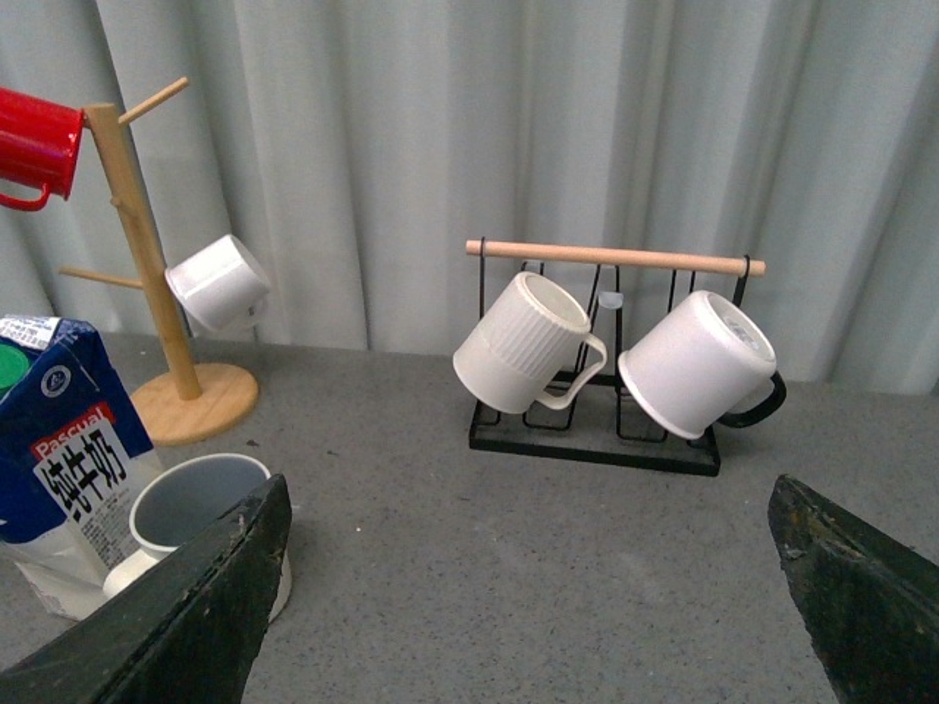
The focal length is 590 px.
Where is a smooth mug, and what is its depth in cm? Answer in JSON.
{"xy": [706, 358], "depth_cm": 43.2}
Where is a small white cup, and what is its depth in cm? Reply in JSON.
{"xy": [220, 285], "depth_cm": 52.3}
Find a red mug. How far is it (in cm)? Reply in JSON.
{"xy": [40, 131], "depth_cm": 41.9}
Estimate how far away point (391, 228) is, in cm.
62.6
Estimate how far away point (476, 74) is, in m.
0.53
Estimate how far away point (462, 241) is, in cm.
61.0
